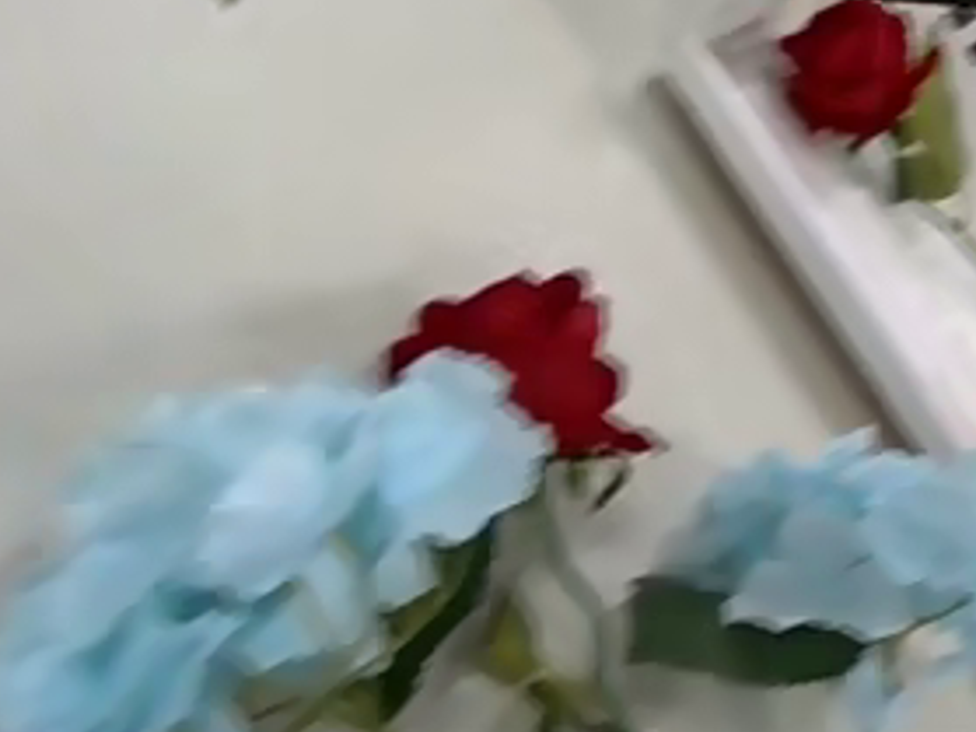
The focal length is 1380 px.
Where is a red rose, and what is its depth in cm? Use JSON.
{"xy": [858, 68], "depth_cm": 72.7}
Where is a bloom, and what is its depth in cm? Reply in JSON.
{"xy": [858, 537], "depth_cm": 48.0}
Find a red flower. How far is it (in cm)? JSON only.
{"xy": [550, 341], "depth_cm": 45.5}
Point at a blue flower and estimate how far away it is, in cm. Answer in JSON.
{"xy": [194, 569], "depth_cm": 31.6}
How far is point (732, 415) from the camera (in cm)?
61.4
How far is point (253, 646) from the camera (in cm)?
32.3
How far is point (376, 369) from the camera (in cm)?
47.7
